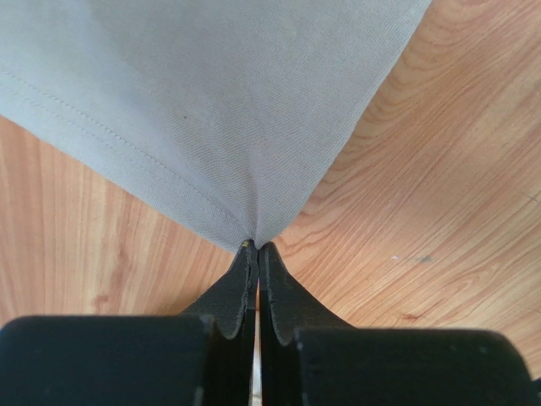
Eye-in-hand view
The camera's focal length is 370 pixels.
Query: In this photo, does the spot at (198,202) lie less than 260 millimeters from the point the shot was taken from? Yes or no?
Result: yes
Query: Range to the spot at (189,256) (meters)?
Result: 0.203 meters
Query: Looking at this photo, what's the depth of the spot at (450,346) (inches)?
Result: 1.3 inches
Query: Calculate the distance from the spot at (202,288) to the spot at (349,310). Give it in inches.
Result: 3.4 inches
